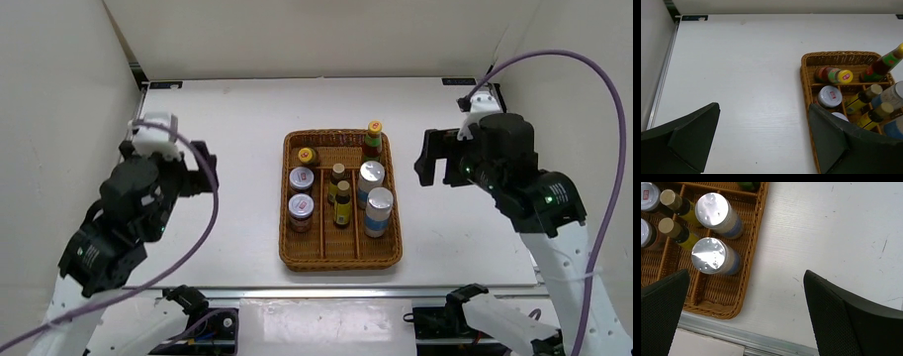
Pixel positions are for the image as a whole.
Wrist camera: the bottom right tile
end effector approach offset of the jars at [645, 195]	10 in
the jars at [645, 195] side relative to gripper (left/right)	left
